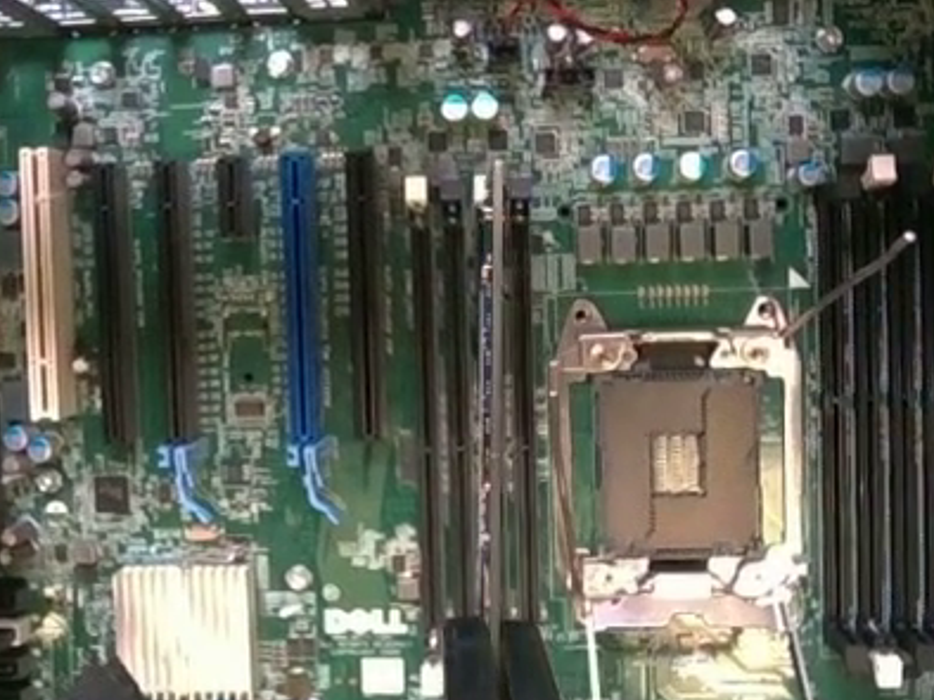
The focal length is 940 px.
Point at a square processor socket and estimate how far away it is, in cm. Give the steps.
Pixel: (681, 437)
Endpoints: (677, 376), (681, 559)
Size in pixels = √((681 − 677)² + (559 − 376)²) = 183 px
Actual size ≈ 5.7 cm
Depth = focal length × actual size / size in pixels = 940 × 5.7 / 183 = 29.3 cm
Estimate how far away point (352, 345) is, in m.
0.293
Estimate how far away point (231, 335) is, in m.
0.303
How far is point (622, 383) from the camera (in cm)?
29.2
